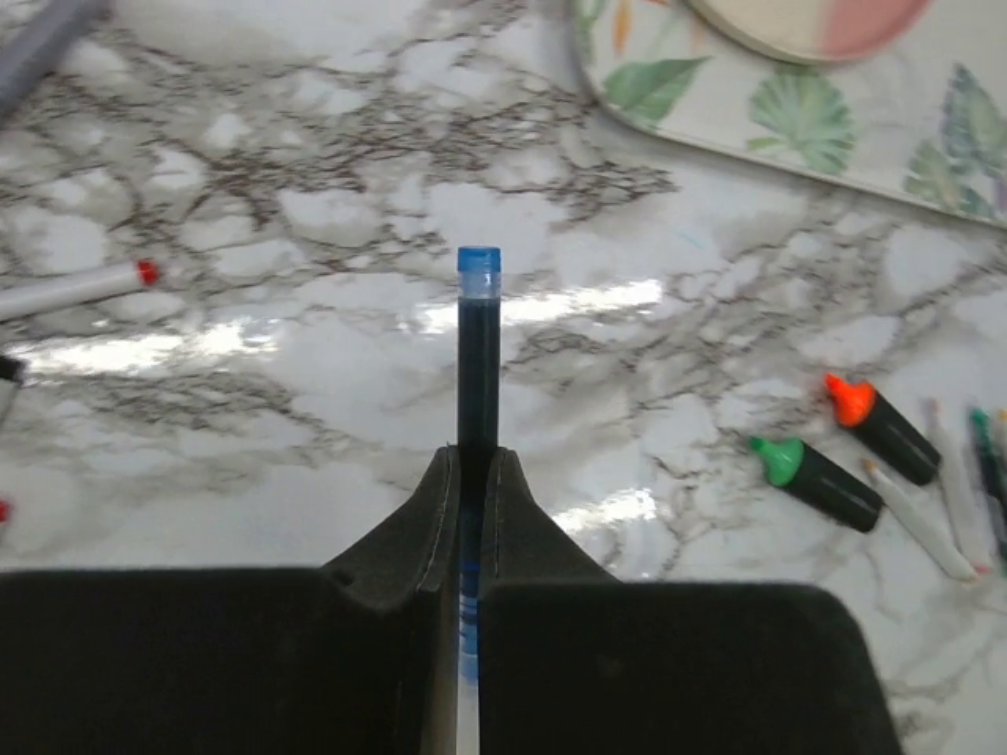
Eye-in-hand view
the orange highlighter seen at [866, 412] grasp width - 1.0 inches.
the green highlighter seen at [798, 471] grasp width - 1.0 inches.
Distance (the thin dark-blue pen seen at [477, 260], the orange highlighter seen at [866, 412]) - 10.9 inches.
the thin dark-blue pen seen at [477, 260]/the orange highlighter seen at [866, 412] closer to camera - The thin dark-blue pen.
